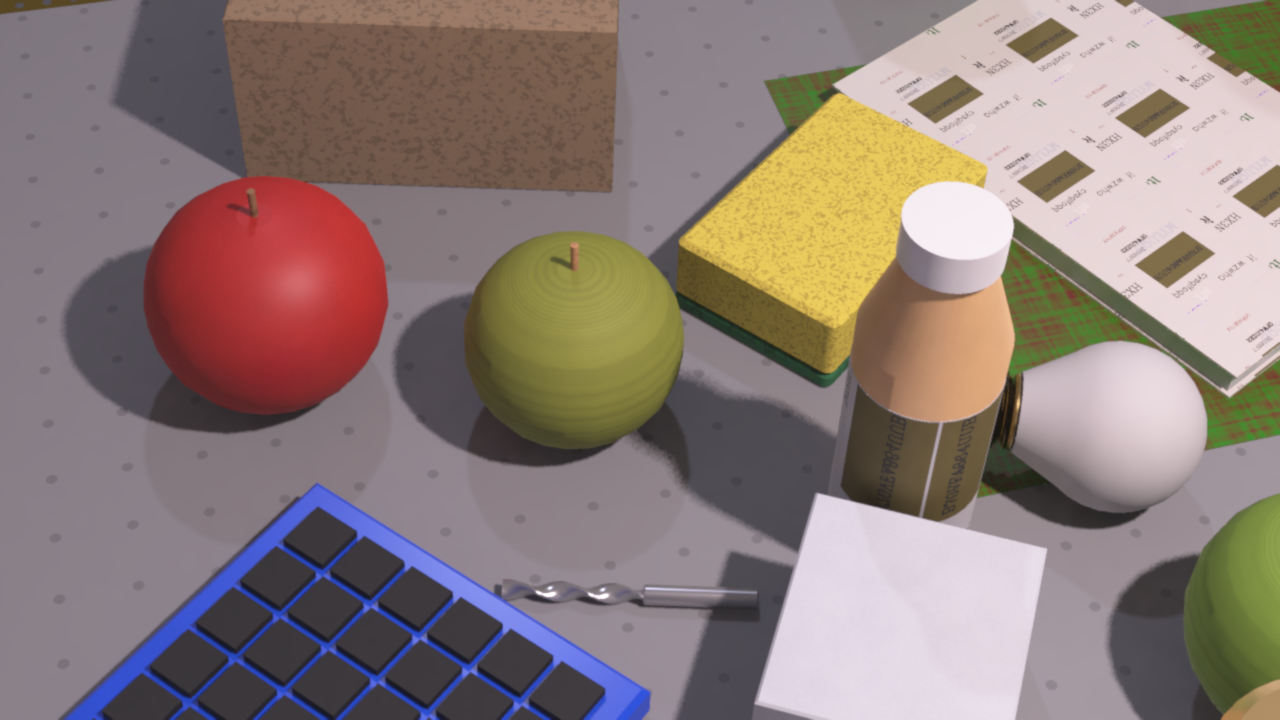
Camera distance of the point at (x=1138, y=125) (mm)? 764
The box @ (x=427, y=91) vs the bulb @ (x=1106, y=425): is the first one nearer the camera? no
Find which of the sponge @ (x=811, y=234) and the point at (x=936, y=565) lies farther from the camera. sponge @ (x=811, y=234)
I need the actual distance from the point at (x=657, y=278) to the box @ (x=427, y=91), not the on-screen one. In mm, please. 128
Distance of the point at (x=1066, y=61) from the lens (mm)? 788
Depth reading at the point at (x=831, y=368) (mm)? 678
